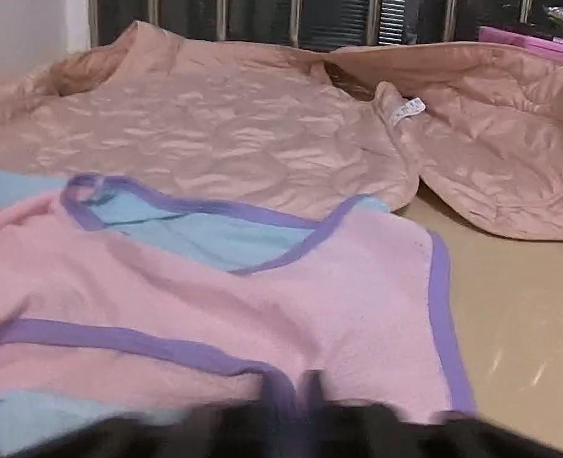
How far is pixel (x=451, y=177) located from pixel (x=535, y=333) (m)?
about 0.169 m
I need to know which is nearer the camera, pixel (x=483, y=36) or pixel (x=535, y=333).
pixel (x=535, y=333)
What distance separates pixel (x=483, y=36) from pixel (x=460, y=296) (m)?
about 0.605 m
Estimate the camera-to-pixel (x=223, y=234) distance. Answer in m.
about 0.274 m
